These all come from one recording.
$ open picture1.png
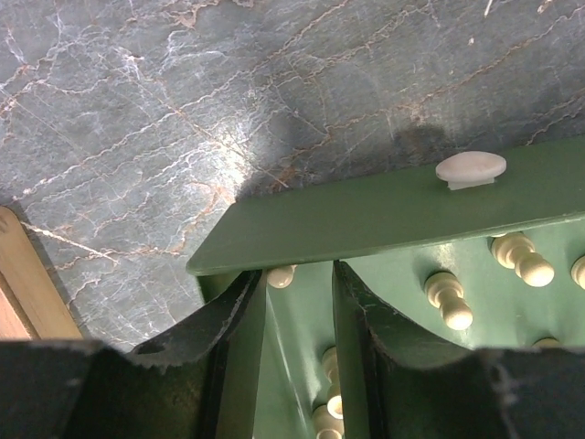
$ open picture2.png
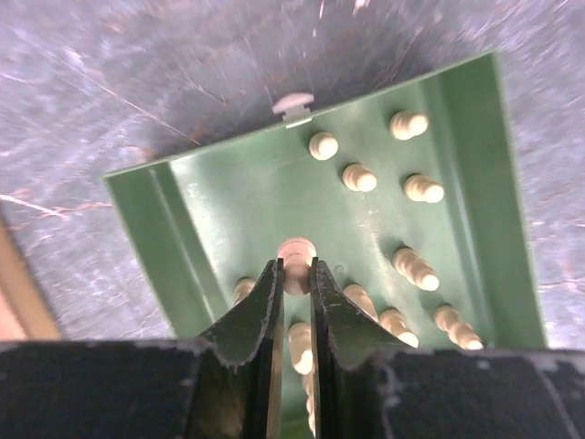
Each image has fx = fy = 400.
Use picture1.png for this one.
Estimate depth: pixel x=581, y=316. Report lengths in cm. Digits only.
18.2

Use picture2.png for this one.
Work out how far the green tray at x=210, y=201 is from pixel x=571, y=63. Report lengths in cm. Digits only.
23.7

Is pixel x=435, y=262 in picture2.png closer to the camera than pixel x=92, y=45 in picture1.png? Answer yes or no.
No.

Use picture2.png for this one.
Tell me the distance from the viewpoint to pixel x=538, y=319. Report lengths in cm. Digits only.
20.7

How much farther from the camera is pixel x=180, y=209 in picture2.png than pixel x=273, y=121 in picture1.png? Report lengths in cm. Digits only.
7.5

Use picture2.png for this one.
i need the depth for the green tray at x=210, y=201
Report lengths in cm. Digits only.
23.7

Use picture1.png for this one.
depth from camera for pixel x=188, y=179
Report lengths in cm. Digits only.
17.2

